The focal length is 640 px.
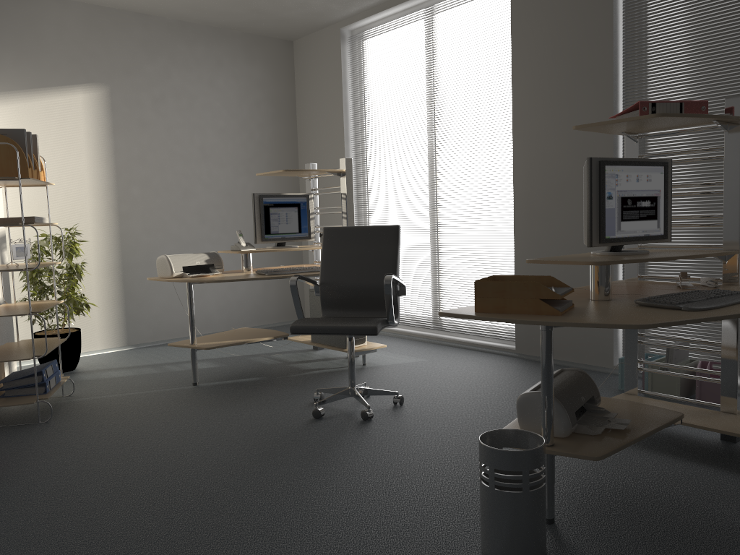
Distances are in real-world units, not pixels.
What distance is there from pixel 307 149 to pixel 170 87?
1.49 m

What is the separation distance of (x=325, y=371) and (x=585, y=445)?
8.69 ft

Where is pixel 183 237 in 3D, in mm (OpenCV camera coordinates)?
(-1764, -380, 6074)

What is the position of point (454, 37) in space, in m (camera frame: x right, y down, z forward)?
(0.70, -2.00, 5.35)

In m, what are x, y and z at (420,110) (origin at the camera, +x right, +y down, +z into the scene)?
(0.45, -1.49, 5.71)

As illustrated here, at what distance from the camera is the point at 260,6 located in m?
5.65

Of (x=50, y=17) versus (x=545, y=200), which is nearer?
(x=545, y=200)

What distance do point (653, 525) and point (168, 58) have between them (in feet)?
17.9

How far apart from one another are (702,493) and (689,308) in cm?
78

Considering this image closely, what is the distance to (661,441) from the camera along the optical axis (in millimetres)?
2997

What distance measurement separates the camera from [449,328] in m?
5.51

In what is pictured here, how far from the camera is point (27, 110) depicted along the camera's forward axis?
5.16 meters

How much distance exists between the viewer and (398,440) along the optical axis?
10.3ft

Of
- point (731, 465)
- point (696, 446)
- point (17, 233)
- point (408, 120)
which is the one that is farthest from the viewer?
point (408, 120)

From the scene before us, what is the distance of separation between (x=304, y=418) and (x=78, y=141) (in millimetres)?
3417

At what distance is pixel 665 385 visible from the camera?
3.68 metres

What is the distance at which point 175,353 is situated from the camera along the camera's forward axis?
18.1 feet

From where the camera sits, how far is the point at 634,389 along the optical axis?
329 centimetres

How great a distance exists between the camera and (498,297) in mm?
2286

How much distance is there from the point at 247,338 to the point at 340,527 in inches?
94.6

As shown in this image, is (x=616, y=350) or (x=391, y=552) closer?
(x=391, y=552)

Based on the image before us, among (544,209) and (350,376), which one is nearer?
(350,376)

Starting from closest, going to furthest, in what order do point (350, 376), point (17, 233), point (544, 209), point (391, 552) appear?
1. point (391, 552)
2. point (350, 376)
3. point (544, 209)
4. point (17, 233)
